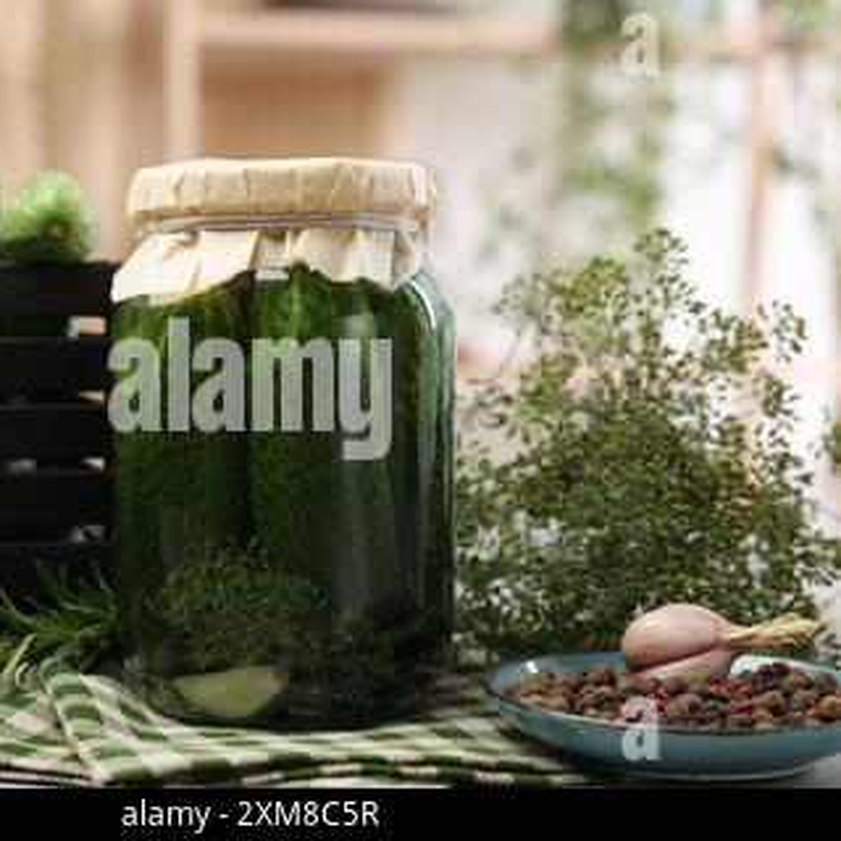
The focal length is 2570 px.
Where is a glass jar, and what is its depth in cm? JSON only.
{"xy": [285, 450], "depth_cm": 77.9}
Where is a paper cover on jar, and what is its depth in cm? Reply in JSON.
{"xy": [274, 222], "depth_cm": 78.5}
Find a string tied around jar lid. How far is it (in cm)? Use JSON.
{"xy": [285, 224], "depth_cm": 78.5}
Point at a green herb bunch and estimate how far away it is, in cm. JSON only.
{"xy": [17, 642], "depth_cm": 85.7}
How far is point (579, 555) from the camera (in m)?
0.85
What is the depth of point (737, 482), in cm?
85.3
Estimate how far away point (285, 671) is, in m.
0.78
